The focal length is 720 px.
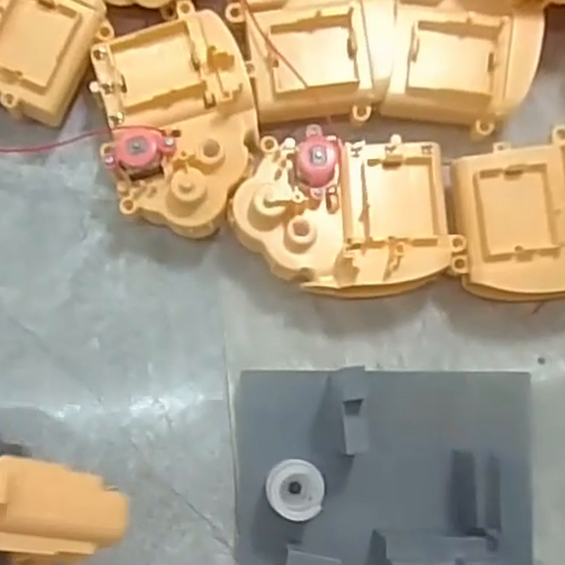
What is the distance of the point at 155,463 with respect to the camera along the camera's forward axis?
1.117ft

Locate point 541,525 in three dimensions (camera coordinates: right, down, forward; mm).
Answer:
(126, 120, 351)

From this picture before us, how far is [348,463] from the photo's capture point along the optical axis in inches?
13.30

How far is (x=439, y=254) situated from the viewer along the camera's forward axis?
1.126 ft

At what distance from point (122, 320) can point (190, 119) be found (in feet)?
0.331

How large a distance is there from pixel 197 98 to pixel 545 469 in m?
0.245

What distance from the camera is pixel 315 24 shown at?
0.357 meters

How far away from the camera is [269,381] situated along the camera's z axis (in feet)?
1.122

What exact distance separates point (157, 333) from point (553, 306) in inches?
7.67

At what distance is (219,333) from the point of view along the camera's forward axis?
35.5 cm

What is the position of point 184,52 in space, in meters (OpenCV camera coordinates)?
(-0.047, -0.105, 0.353)

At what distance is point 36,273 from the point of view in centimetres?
35.5

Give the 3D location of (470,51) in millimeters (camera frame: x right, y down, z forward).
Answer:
(85, -104, 361)

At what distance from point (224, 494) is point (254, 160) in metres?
0.160

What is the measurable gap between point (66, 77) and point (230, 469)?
203 millimetres

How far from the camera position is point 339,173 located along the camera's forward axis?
34.6cm

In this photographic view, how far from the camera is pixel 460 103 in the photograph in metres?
0.357

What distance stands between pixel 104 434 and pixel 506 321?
0.206 meters
